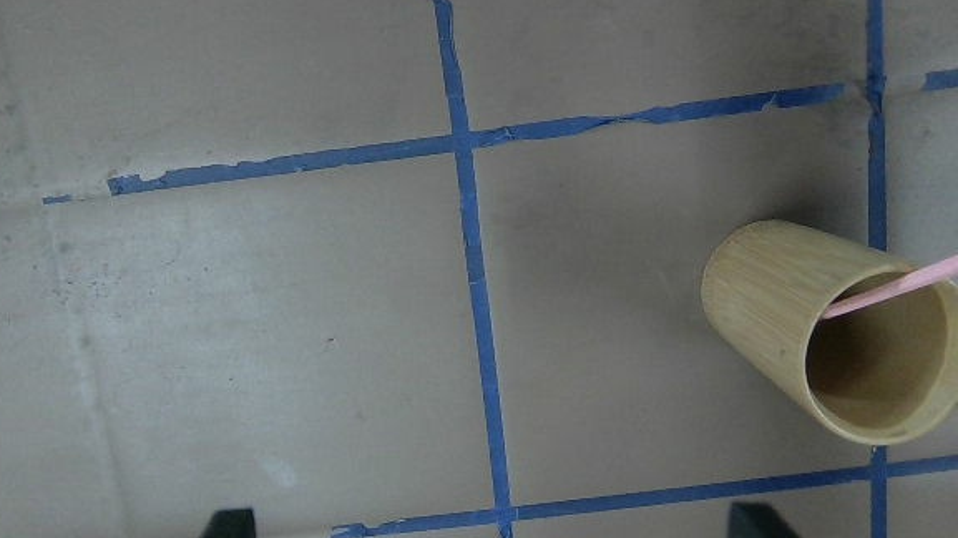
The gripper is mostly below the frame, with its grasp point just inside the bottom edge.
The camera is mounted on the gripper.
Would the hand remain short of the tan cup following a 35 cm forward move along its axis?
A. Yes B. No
B. No
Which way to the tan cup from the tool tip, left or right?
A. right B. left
A. right
